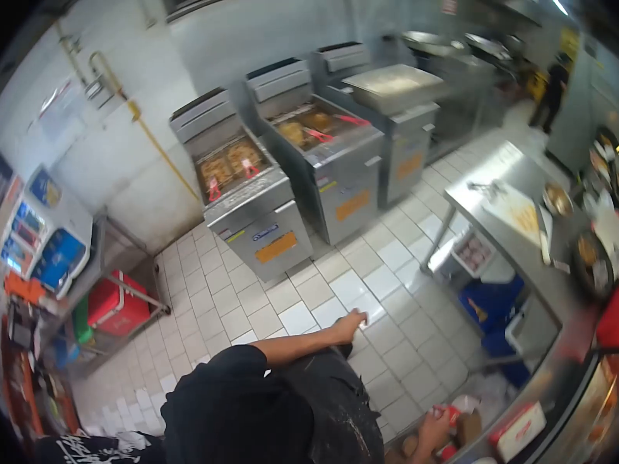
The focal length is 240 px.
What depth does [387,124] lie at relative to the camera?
1052 millimetres

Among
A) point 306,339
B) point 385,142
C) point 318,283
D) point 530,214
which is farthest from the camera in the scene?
point 318,283

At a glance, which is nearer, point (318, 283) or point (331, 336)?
point (331, 336)

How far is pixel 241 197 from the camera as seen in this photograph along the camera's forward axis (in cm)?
92.3

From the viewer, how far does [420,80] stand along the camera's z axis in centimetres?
103.3

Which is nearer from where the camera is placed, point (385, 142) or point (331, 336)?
point (331, 336)

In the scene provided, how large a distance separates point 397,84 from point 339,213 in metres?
0.786

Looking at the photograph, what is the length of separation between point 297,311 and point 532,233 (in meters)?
1.340

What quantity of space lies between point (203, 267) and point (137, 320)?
0.693m

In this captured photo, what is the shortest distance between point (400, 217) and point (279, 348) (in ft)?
4.610

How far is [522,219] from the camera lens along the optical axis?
65.8 centimetres

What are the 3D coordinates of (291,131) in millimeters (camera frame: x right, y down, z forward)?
(-100, -541, 1210)

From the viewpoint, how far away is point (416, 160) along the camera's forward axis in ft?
4.506

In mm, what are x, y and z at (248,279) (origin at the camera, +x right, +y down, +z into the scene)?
(-433, 332, 1624)

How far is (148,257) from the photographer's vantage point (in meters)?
1.576

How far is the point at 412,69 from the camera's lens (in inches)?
41.50

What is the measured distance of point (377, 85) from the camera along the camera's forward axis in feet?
3.373

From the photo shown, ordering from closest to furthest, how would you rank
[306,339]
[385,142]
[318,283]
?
[306,339], [385,142], [318,283]

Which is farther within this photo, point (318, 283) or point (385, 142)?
point (318, 283)

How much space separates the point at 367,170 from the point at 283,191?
459 mm

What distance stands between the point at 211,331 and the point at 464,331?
5.257 ft

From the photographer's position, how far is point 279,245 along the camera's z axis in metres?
1.218

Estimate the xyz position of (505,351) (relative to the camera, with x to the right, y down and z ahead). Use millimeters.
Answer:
(1022, 621, 807)
